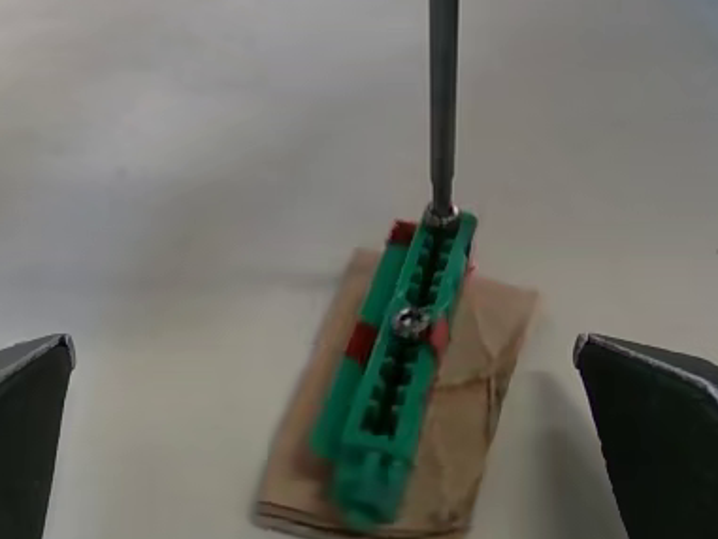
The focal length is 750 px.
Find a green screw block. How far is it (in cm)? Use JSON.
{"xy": [370, 419], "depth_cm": 10.1}
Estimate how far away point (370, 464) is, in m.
0.096
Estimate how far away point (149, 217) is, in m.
0.137
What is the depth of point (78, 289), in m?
0.126
